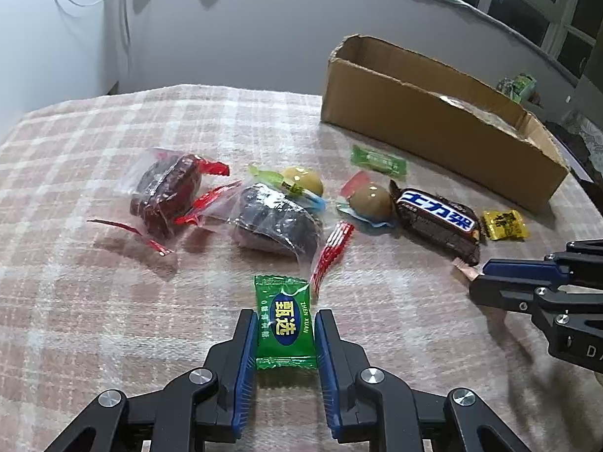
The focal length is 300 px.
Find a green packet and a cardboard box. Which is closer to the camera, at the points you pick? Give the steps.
Green packet: pixel (282, 299), depth ≈ 12.9 cm
Cardboard box: pixel (384, 89), depth ≈ 21.7 cm
Compare the depths: 12.9 < 21.7
Closer to the camera: green packet
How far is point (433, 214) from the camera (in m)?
0.172
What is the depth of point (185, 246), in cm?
15.8
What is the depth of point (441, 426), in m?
0.063
